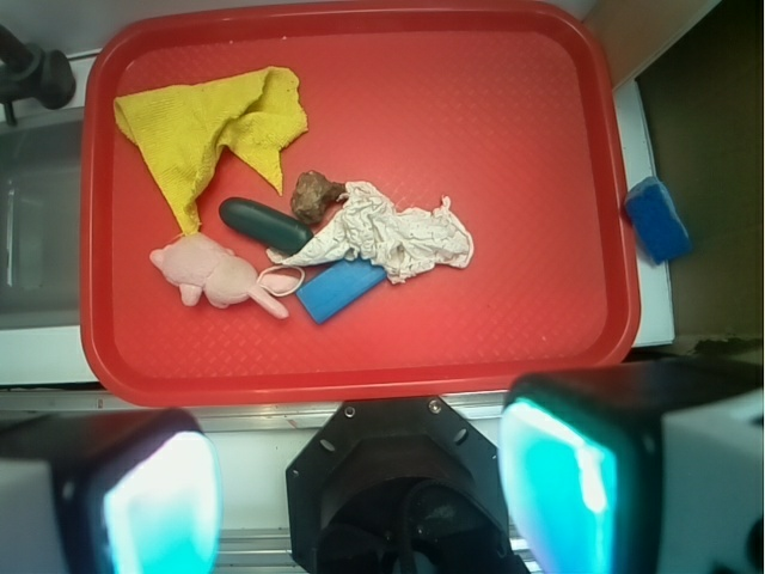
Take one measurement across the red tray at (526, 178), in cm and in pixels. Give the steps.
Physical size ≈ 39.8 cm
Edges: (82, 213), (624, 186)
Size in the image = √((624 - 82)² + (213 - 186)²) = 543 px
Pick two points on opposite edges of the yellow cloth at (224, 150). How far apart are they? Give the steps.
Physical size ≈ 11.6 cm
Edges: (149, 167), (304, 133)
Size in the image = √((304 - 149)² + (167 - 133)²) = 159 px
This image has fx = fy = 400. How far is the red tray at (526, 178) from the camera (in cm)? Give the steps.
Distance = focal length · physical size / size in the image = 400 · 39.8 / 543 = 29.3 cm
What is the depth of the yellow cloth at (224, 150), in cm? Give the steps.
Distance = focal length · physical size / size in the image = 400 · 11.6 / 159 = 29.2 cm
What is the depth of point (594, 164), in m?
0.294
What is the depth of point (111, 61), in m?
0.287
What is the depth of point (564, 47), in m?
0.302
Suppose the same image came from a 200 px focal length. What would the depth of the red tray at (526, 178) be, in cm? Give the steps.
Distance = focal length · physical size / size in the image = 200 · 39.8 / 543 = 14.7 cm
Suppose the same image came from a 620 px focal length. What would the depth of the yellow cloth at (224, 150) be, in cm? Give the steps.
Distance = focal length · physical size / size in the image = 620 · 11.6 / 159 = 45.2 cm
